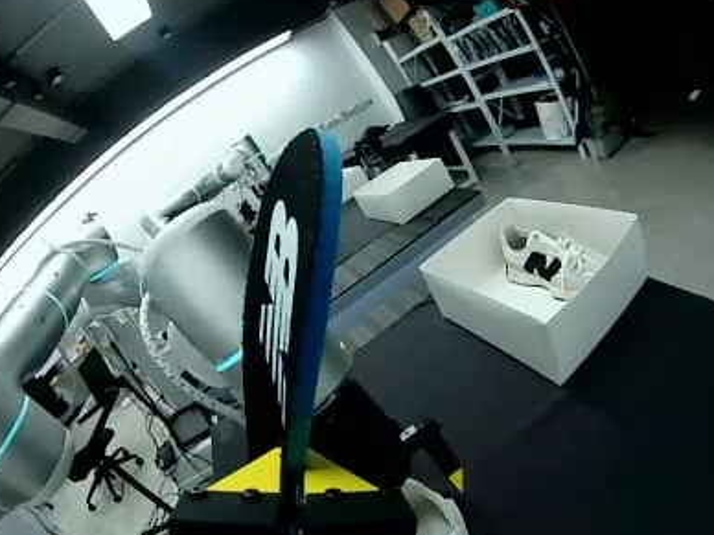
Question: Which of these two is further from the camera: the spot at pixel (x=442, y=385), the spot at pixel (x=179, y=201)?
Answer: The spot at pixel (x=179, y=201)

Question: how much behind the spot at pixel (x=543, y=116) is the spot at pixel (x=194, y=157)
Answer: 3.2 feet

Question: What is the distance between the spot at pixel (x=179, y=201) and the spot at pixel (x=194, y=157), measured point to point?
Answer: 10.1 feet

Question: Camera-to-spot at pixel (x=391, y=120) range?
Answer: 15.6 feet

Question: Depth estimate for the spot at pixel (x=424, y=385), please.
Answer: 2.4 feet

